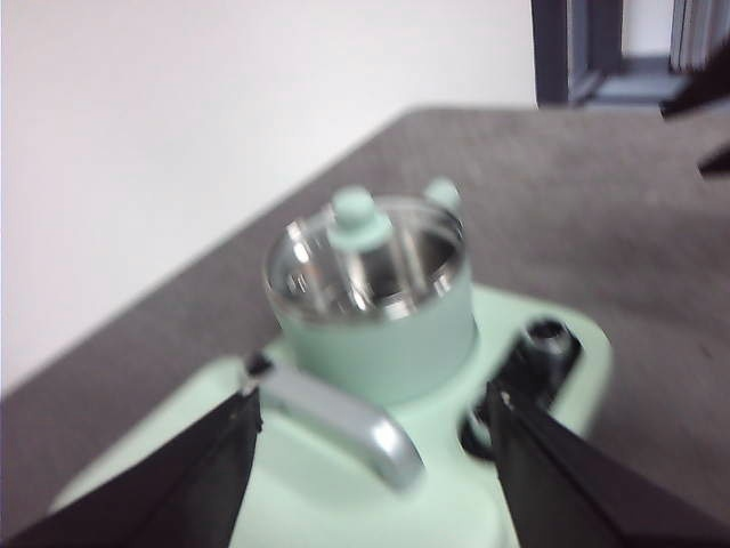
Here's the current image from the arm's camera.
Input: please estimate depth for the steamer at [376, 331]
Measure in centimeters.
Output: Close to 33.8 cm.
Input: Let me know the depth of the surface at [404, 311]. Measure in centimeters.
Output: Close to 33.7 cm.
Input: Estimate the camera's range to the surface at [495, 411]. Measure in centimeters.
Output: Looks like 11.1 cm.
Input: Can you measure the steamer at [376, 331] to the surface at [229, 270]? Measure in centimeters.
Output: Close to 42.1 cm.
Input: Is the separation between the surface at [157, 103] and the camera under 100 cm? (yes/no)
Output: yes
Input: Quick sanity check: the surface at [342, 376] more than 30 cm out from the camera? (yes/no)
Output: yes
